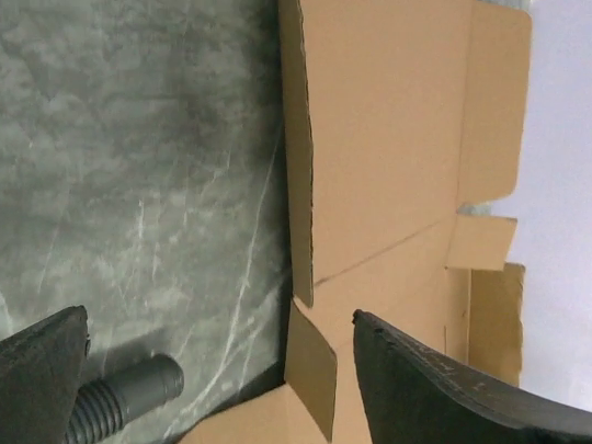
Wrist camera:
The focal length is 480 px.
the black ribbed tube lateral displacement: 4.0 centimeters to the left
